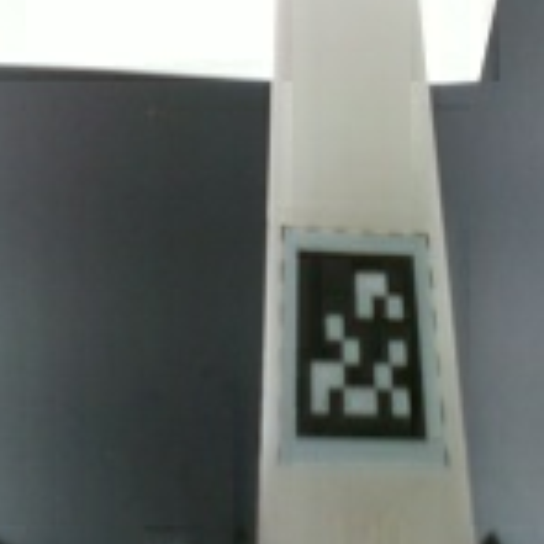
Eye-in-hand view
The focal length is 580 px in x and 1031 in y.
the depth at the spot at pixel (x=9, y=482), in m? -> Approximately 0.404 m
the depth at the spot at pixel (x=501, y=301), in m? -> Approximately 0.299 m
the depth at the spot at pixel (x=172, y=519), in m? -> Approximately 0.422 m
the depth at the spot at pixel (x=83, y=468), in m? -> Approximately 0.391 m
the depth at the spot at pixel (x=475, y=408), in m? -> Approximately 0.344 m
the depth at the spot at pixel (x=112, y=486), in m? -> Approximately 0.401 m
